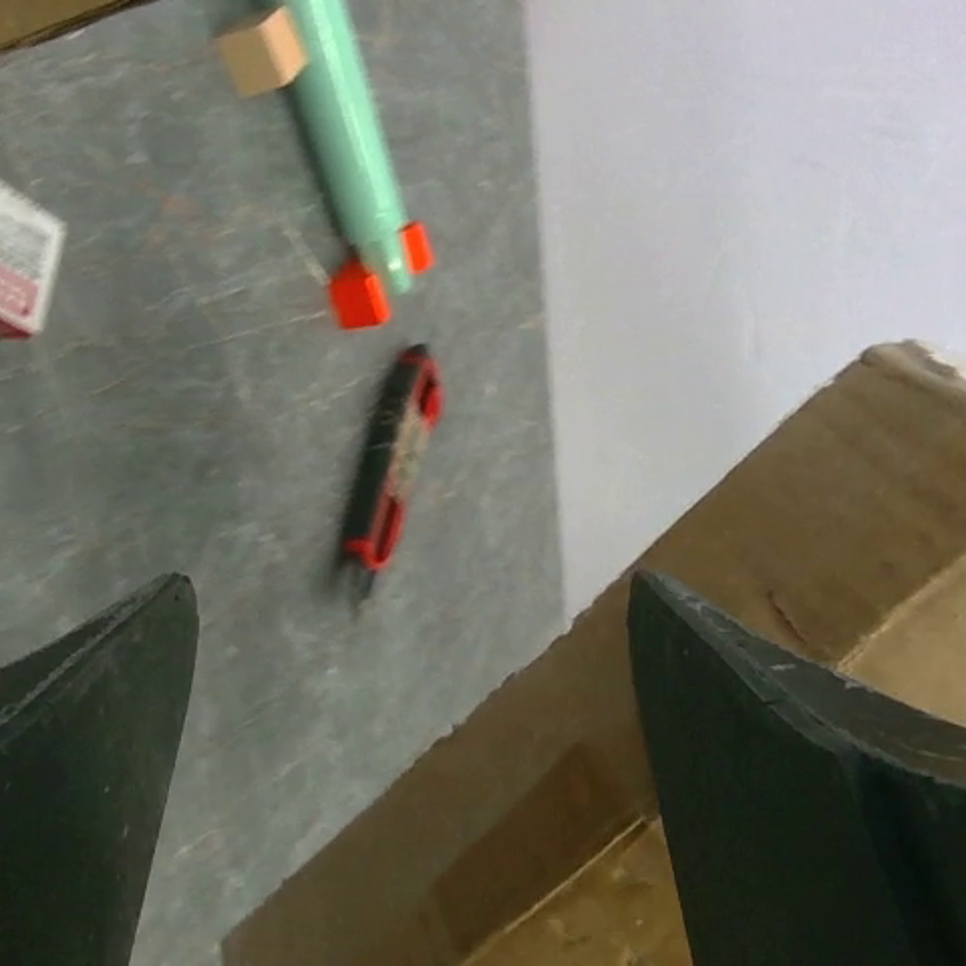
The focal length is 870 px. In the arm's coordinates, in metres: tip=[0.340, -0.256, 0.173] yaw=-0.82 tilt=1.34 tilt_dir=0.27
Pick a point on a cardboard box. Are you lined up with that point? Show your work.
Cardboard box: at (924, 538)
Going straight down, the gripper lands at: (409, 594)
Error right in the image ≈ 0.002 m
Error up in the image ≈ 0.005 m
Image right, in the arm's axes = (cos(yaw), sin(yaw)) = (cos(-0.82), sin(-0.82)) = (0.682, -0.731)
Image up, in the arm's axes = (-sin(yaw), cos(yaw)) = (0.731, 0.682)
Move = error right × image right + error up × image up = 0.002 × (0.682, -0.731) + 0.005 × (0.731, 0.682) = (0.005, 0.002) m
Target = tip + move = (0.340, -0.256) + (0.005, 0.002) = (0.345, -0.254) m
Distance to move = √(0.005² + 0.002²) = 0.005 m
Lined up (within 0.02 m)? 0.005 < 0.02, so yes
